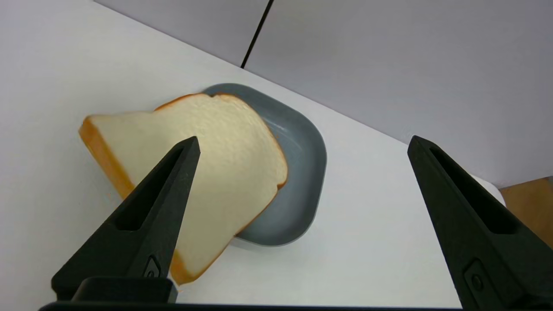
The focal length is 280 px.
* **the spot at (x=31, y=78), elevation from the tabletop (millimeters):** 0
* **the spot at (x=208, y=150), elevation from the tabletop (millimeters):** 47
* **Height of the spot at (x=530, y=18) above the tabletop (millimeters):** 177
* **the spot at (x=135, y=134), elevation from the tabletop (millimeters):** 46
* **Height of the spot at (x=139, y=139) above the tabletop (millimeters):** 46
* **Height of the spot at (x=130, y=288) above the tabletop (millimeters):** 169
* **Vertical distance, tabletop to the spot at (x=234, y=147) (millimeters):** 47
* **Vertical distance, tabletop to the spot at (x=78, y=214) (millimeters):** 0
